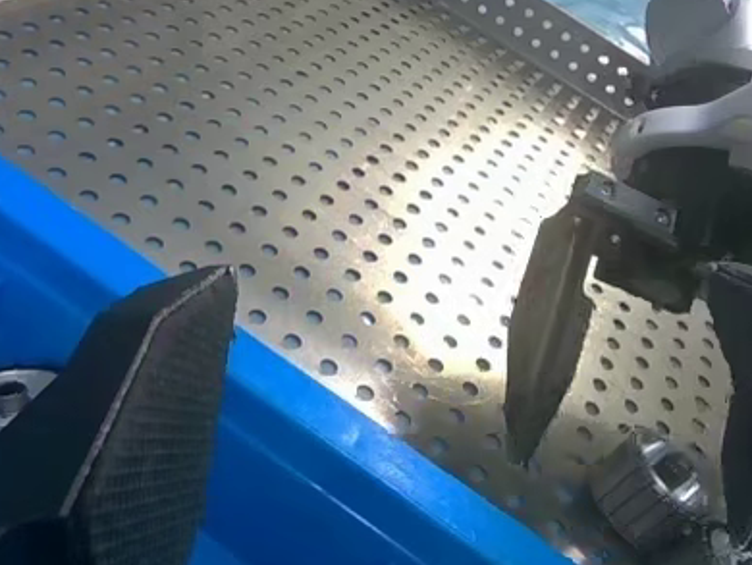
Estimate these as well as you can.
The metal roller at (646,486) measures 34 mm across.
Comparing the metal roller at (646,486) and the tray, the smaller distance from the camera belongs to the metal roller.
